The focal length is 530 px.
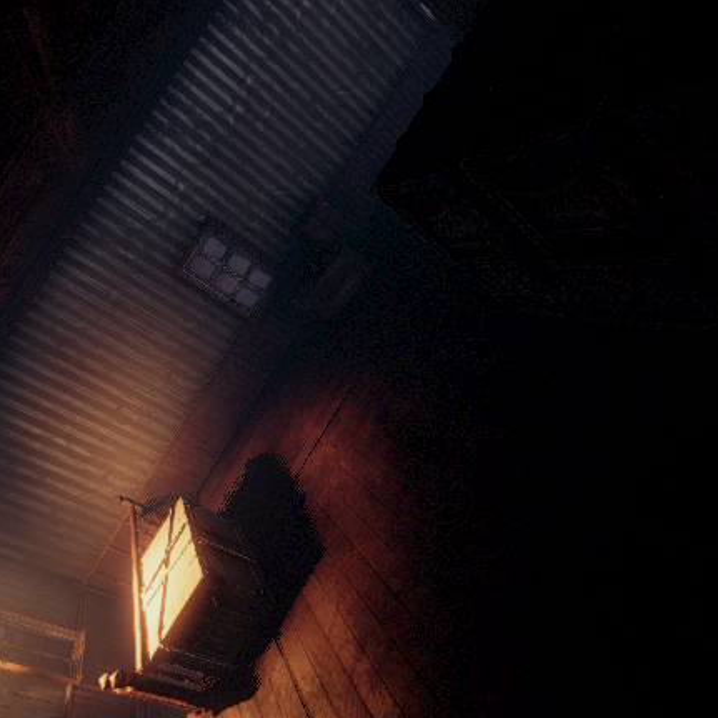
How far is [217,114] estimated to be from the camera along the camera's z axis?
8618 mm

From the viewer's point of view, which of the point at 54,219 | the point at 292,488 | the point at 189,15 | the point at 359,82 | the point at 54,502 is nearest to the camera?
the point at 292,488

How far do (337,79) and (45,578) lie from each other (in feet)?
31.5

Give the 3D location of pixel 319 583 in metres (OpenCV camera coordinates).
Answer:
(-0.40, 2.22, 5.07)

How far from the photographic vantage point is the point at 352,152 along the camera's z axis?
9606 millimetres

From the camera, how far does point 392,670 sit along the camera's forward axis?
3787 millimetres

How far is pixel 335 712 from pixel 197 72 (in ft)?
28.5

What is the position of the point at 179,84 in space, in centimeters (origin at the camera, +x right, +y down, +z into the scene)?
(-274, -413, 834)

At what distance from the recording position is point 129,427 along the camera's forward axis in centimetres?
872

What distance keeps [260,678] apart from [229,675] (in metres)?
0.62

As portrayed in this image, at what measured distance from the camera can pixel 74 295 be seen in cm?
814

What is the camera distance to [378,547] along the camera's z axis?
4680mm

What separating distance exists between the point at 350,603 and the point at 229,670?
74.3 inches

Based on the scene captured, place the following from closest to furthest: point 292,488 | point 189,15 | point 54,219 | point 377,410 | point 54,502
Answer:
1. point 377,410
2. point 292,488
3. point 54,219
4. point 189,15
5. point 54,502

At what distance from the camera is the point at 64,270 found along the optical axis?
8035 mm

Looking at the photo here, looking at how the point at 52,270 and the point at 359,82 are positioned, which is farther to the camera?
the point at 359,82

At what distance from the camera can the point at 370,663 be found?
3.99 metres

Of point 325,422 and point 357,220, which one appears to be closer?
point 325,422

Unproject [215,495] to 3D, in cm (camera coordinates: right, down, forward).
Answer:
(-235, 225, 849)

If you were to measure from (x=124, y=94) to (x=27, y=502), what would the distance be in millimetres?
6242

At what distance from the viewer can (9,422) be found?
7994 millimetres

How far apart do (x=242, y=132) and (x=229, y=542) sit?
6366 mm

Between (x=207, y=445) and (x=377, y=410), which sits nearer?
(x=377, y=410)
